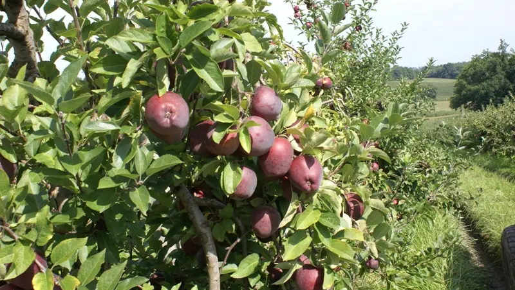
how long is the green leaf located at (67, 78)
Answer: About 8.4 cm
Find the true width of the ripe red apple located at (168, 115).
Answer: About 7.1 cm
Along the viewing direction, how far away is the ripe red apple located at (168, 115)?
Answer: About 91.7 cm
